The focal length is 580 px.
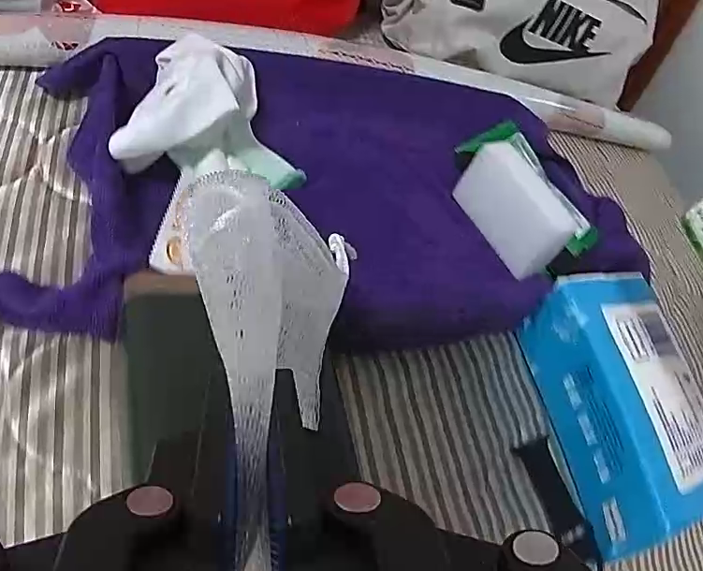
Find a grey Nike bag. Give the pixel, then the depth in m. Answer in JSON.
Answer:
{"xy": [528, 12], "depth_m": 0.474}

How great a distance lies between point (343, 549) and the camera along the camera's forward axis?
7.3cm

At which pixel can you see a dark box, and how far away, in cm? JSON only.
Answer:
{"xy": [172, 368], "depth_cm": 19.0}

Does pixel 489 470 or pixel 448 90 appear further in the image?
pixel 448 90

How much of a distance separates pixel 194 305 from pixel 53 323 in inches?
2.74

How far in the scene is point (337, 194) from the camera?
36.3cm

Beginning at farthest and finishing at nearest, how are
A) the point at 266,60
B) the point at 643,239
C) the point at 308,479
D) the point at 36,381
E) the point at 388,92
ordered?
the point at 643,239 → the point at 388,92 → the point at 266,60 → the point at 36,381 → the point at 308,479

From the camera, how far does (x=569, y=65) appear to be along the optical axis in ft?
1.710

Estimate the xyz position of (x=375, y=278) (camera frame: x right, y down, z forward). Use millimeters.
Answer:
(14, -4, 322)

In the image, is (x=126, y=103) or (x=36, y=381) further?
(x=126, y=103)

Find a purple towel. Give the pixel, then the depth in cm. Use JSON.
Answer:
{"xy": [397, 171], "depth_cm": 39.9}

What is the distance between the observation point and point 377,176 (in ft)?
1.273

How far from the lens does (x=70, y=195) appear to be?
0.955 feet

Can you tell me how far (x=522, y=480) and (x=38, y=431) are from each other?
245 millimetres

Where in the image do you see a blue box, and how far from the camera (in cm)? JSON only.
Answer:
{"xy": [622, 415], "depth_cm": 27.1}

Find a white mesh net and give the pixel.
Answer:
(266, 284)

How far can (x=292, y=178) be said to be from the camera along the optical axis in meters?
0.335

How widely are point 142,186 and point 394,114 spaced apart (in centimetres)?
21.3

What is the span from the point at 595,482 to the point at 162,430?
0.233 meters

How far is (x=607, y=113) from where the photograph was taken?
1.837 feet

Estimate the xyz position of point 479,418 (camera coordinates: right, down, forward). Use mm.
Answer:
(72, 74, 308)

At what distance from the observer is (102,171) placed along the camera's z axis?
262 millimetres

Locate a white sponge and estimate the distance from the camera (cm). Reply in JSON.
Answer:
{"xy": [519, 218], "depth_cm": 36.5}
